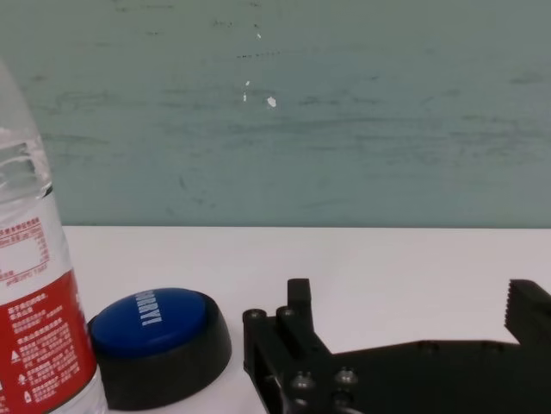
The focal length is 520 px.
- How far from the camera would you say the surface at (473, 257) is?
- 0.414 meters
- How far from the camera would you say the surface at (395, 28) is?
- 0.431 meters
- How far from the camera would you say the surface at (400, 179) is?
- 0.475 meters
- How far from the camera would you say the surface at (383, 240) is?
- 0.462 meters
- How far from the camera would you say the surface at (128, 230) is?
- 0.553 meters
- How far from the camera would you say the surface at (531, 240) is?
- 0.435 meters
